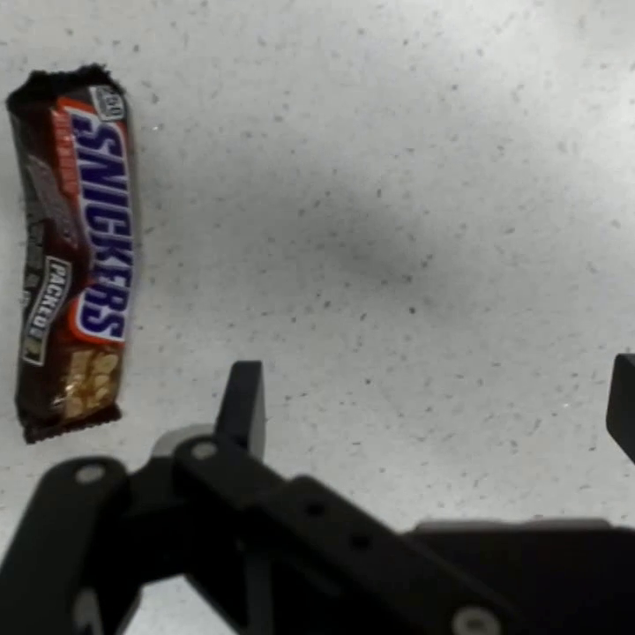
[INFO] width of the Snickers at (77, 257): 4 cm
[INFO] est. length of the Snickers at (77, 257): 12 cm
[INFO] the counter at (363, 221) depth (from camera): 22 cm
